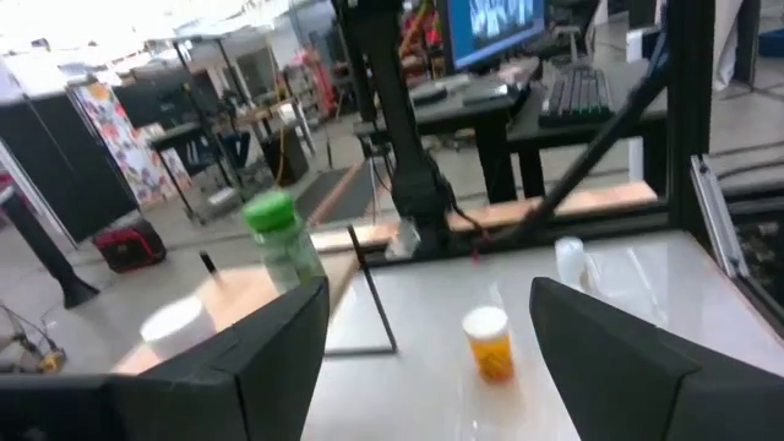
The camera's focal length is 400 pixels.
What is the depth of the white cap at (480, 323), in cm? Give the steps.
Physical span ≈ 4.5 cm
Edges: (462, 323), (507, 323)
Span in pixels = 507 - 462 = 45 px
Distance from the camera = focal length * physical span / span in pixels = 400 * 4.5 / 45 = 40.0 cm
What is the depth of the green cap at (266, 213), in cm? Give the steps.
Physical span ≈ 4.3 cm
Edges: (246, 222), (292, 202)
Span in pixels = sqrt((292 - 246)^2 + (222 - 202)^2) = 50 px
Distance from the camera = focal length * physical span / span in pixels = 400 * 4.3 / 50 = 34.4 cm
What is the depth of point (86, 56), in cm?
421.8
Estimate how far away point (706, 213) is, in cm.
48.0
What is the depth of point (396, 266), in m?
0.669
